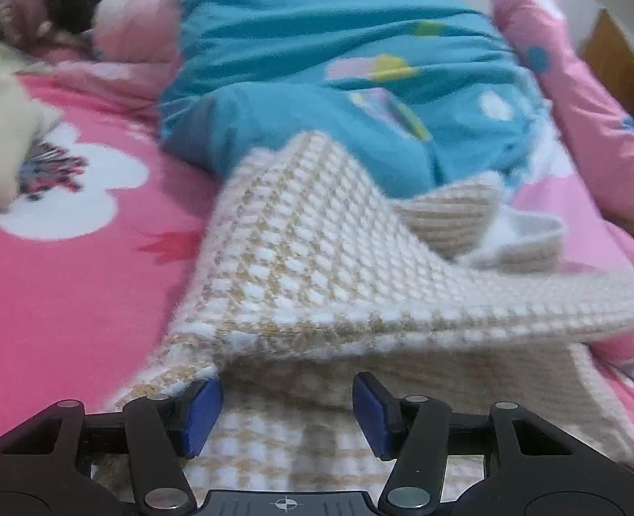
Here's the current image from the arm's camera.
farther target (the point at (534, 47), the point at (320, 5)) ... The point at (534, 47).
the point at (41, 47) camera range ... 591 millimeters.
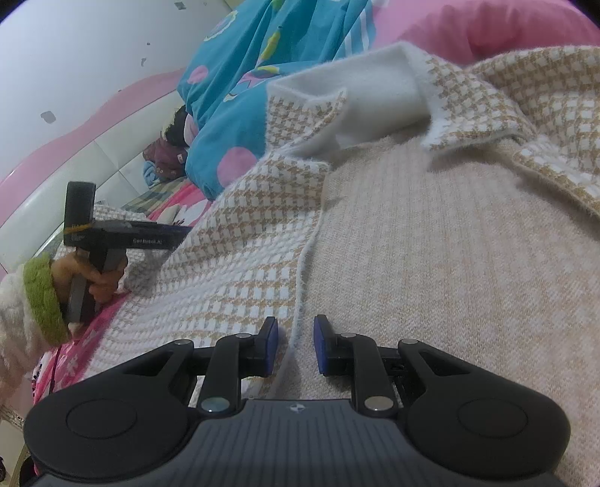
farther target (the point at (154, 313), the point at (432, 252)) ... The point at (154, 313).
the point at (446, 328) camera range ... 105 millimeters.
